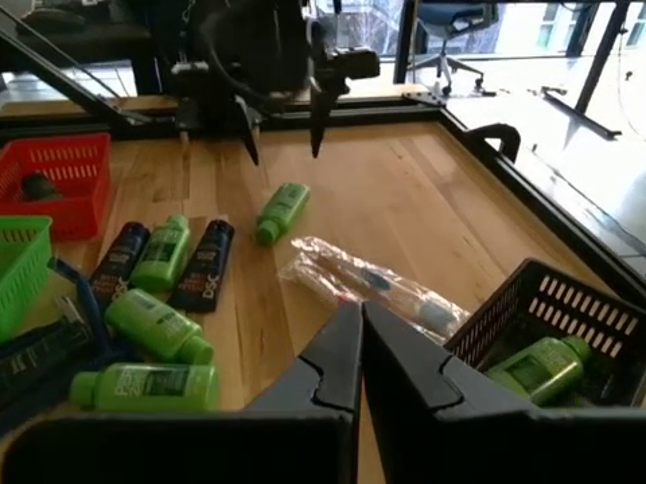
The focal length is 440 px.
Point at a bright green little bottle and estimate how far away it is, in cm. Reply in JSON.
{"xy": [156, 274], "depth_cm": 39.1}
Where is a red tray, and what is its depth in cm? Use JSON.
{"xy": [69, 156], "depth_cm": 53.3}
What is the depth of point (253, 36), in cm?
32.8
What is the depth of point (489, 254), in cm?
46.6
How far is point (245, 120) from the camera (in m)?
0.397
